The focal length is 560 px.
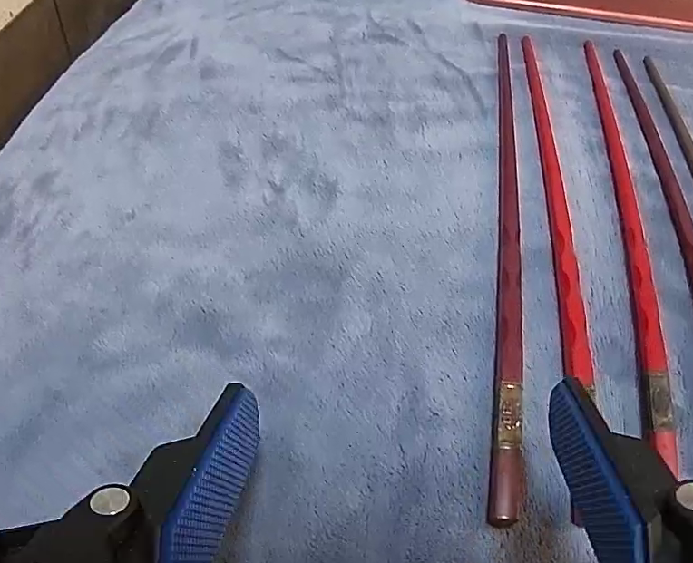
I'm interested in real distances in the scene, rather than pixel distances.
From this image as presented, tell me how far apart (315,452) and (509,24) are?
252mm

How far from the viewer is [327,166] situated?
0.209 metres

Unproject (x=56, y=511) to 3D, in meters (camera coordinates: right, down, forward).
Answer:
(-0.083, 0.066, 0.133)

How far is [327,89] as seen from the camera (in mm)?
241

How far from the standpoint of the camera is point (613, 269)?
17.3 centimetres

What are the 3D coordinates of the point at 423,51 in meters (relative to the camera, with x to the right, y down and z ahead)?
(0.037, -0.114, 0.258)

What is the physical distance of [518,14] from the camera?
28.5 centimetres

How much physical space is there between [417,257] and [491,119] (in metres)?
0.083

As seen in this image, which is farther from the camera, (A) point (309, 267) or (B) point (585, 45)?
(B) point (585, 45)

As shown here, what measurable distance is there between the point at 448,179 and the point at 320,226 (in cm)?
5.2

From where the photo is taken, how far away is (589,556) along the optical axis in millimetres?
120

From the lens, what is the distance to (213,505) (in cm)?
9.6

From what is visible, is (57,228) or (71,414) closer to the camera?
(71,414)

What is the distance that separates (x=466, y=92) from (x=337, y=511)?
18.4cm

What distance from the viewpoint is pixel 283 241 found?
0.188 metres

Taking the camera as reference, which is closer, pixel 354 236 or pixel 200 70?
pixel 354 236

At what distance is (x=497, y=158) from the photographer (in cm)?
20.9
